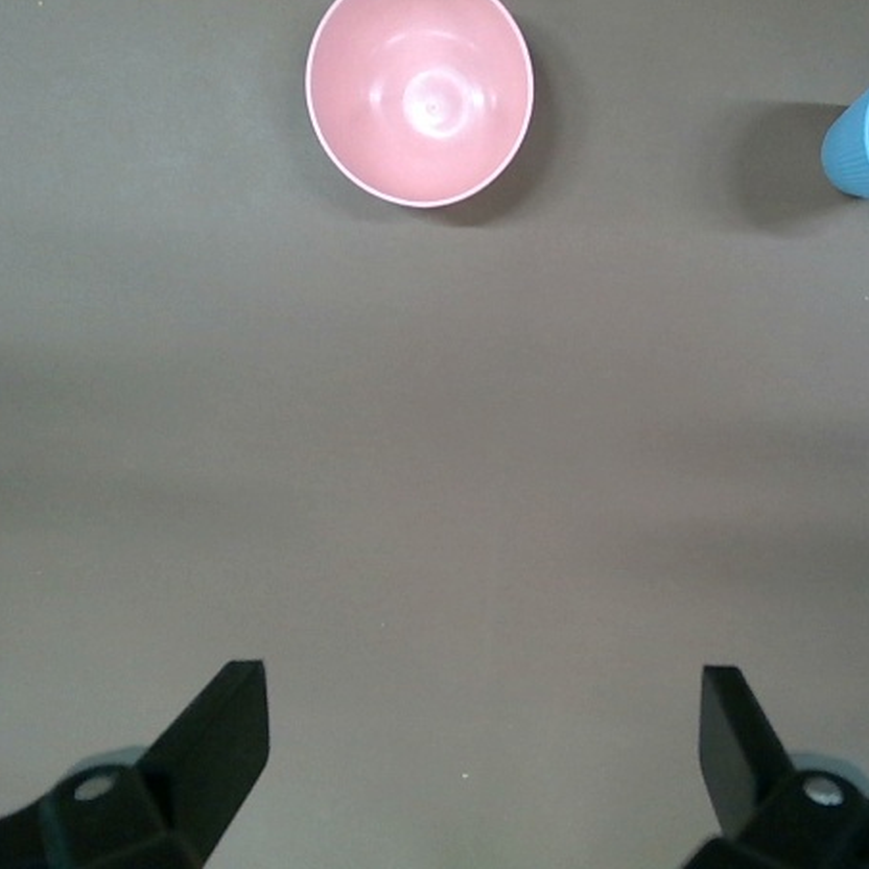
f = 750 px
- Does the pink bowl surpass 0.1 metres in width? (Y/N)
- Y
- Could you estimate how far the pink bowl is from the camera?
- Looks like 0.472 metres.
